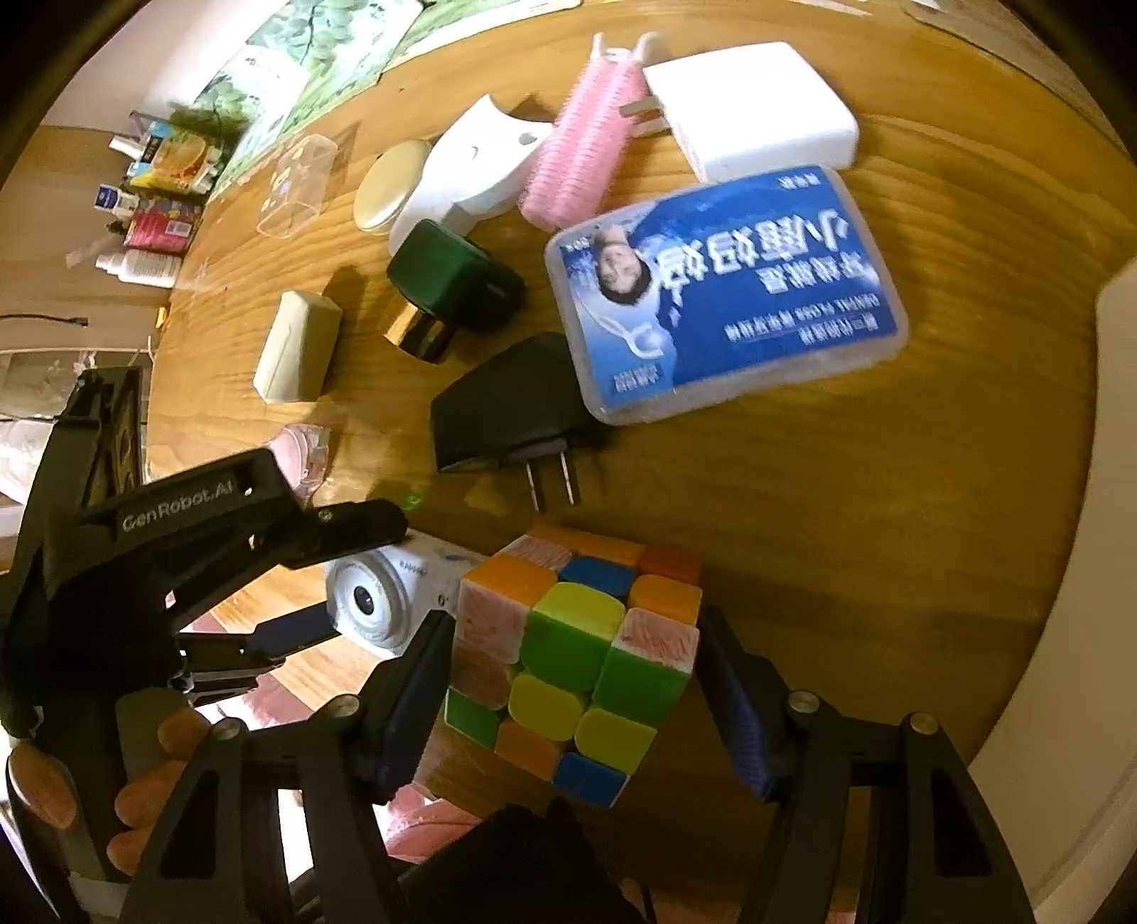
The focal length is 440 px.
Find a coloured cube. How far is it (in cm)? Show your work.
Location: (574, 623)
Endpoints: (528, 618), (607, 651)
Size in the image = √((607 − 528)² + (651 − 618)²) = 86 px
True size ≈ 1.8 cm
Depth = focal length × true size / size in the image = 440 × 1.8 / 86 = 9.2 cm
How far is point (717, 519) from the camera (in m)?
0.133
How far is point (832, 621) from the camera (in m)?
0.121
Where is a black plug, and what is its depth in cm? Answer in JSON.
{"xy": [519, 409], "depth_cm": 12.7}
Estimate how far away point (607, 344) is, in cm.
10.6
